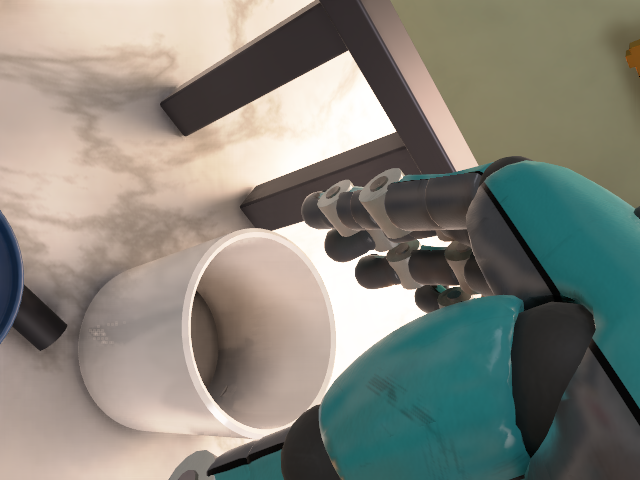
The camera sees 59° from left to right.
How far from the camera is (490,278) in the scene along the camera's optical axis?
0.231 feet

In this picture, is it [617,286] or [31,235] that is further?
[31,235]

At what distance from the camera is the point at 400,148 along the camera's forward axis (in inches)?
11.31

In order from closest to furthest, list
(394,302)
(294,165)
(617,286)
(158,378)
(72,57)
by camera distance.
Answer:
(617,286), (158,378), (72,57), (294,165), (394,302)

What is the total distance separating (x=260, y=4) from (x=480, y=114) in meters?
1.431

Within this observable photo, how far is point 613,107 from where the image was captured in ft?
5.128

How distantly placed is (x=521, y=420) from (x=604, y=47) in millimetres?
1675

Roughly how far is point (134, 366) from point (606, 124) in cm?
167.7

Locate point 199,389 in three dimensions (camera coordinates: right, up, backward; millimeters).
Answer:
(-45, -56, -210)

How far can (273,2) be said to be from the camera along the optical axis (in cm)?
43.9

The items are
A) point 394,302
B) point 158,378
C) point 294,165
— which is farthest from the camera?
point 394,302

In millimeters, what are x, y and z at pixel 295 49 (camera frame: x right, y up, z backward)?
(-12, 93, -273)

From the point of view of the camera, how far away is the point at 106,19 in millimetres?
320

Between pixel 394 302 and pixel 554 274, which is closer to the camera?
pixel 554 274

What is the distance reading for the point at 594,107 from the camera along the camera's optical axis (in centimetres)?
158.4

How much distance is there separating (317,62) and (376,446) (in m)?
0.239

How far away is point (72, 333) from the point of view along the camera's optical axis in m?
0.270

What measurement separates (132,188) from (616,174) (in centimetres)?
170.5

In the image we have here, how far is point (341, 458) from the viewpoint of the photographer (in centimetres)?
6.3

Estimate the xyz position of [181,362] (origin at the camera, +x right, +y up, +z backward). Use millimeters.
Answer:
(-52, -46, -211)

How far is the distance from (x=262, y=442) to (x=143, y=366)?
0.548 feet

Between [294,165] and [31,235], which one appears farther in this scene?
[294,165]

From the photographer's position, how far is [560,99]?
1.607 meters
